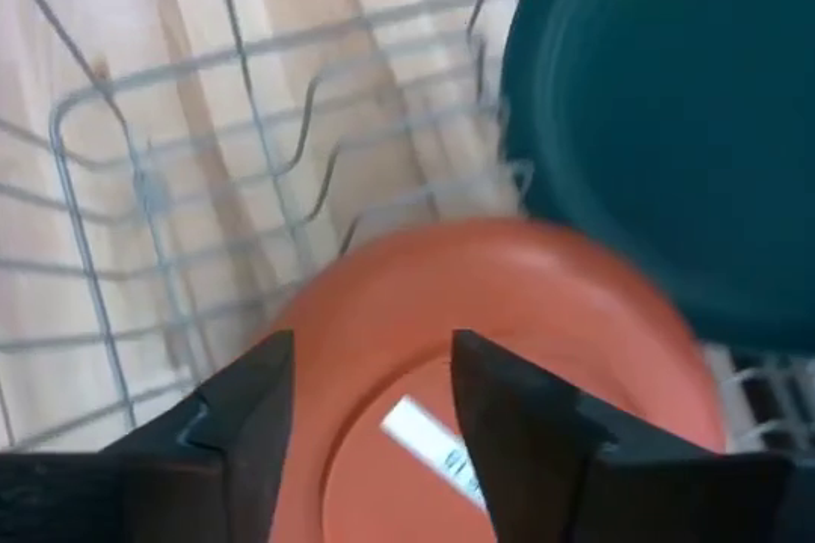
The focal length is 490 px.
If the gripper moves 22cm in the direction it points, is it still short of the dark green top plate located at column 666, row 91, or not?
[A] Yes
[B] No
[B]

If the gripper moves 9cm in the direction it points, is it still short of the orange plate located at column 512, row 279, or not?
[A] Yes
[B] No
[B]

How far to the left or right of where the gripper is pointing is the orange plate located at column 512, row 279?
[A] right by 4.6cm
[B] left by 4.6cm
[A]

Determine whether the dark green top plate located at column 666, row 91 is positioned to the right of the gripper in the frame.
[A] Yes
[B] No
[A]

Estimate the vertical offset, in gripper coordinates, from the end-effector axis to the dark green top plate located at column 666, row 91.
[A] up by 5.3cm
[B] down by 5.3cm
[A]

